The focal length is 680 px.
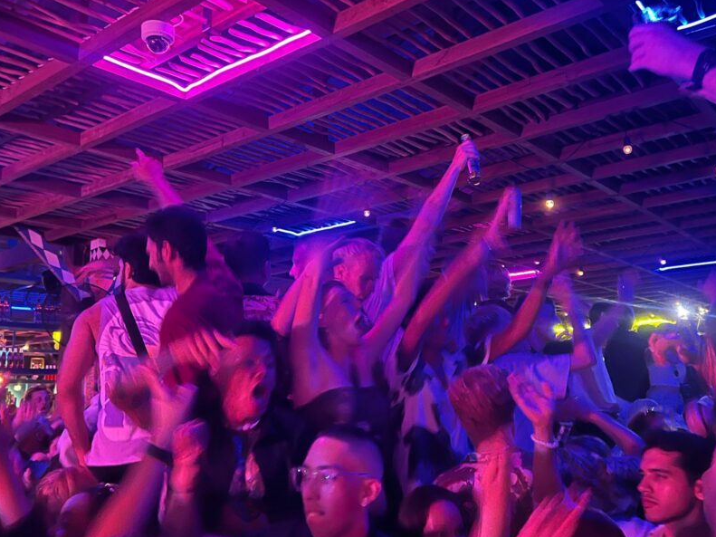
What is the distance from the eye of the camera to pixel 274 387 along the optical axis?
2.12 metres

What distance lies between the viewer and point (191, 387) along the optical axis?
1917 millimetres

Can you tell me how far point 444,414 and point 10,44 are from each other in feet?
12.0

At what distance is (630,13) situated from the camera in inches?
159

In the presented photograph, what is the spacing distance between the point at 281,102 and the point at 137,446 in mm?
3461

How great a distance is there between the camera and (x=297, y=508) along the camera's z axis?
2.06 meters

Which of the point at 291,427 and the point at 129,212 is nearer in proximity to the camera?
the point at 291,427

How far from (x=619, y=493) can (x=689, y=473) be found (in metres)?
0.48

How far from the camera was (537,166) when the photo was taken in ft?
21.3

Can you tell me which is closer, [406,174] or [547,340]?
[547,340]

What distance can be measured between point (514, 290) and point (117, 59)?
10.3 m

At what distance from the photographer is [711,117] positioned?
5339mm

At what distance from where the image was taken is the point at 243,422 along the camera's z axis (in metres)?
1.98

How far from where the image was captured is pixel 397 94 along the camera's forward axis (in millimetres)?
5193

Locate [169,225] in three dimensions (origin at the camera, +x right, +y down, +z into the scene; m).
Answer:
(-0.62, -0.14, 2.25)

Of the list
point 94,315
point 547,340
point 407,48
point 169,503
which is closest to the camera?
point 169,503

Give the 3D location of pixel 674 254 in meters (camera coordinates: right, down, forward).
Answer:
(4.97, -0.21, 10.61)

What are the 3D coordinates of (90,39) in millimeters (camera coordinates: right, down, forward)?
(-1618, -1387, 4195)

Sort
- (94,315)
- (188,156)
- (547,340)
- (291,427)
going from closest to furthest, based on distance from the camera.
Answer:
1. (291,427)
2. (94,315)
3. (547,340)
4. (188,156)

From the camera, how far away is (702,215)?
28.1ft

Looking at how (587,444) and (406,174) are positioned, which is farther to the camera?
(406,174)

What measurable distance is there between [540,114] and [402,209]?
3.04 m

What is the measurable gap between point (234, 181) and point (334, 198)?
1.45 m
